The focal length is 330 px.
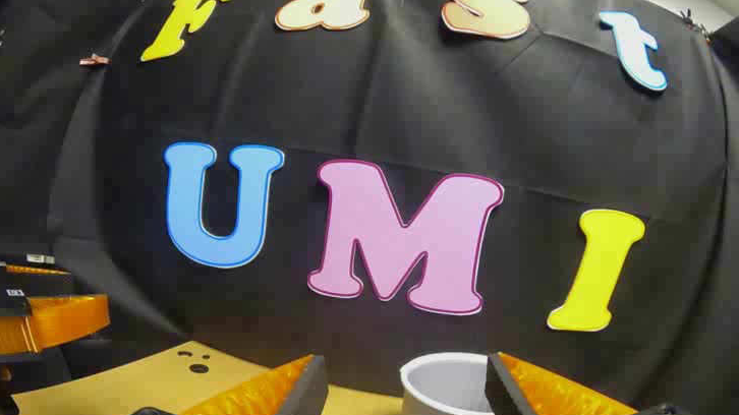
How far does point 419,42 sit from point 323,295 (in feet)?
2.130

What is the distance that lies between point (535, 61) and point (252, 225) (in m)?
0.730

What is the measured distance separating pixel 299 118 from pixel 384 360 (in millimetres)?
634

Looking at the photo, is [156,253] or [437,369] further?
[156,253]

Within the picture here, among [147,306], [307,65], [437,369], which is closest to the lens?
[437,369]

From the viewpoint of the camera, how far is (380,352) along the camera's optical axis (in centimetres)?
66.9

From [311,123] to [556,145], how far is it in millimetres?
501

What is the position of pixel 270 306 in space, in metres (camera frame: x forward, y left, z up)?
(0.710, 0.238, -0.260)

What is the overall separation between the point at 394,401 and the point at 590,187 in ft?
2.348

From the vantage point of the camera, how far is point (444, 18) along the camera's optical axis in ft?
1.948

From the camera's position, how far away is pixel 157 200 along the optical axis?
751 millimetres

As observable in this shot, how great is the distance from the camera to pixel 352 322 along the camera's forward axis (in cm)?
67.3

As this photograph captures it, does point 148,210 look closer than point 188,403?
No

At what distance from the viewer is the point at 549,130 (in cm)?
56.3

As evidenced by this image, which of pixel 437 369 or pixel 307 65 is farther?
pixel 307 65

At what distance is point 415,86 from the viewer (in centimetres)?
60.2

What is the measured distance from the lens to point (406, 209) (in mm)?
625

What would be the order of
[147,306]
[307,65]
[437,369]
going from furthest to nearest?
[147,306] → [307,65] → [437,369]

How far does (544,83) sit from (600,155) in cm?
20.5

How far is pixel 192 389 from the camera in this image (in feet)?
1.869

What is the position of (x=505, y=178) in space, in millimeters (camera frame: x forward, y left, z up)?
(585, -259, 65)

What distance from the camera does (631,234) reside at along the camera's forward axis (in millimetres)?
535

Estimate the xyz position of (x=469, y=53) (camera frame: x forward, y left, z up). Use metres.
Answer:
(0.586, -0.198, 0.367)
